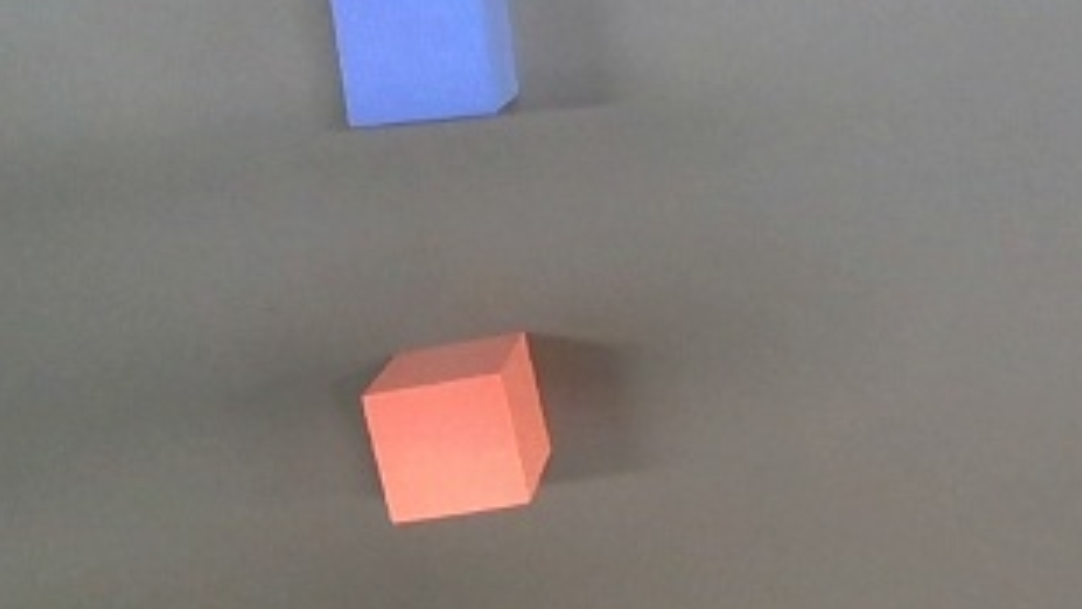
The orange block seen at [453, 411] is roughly 71 millimeters across.
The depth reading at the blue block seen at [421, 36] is 534 millimeters.
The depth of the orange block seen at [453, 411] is 573 millimeters.
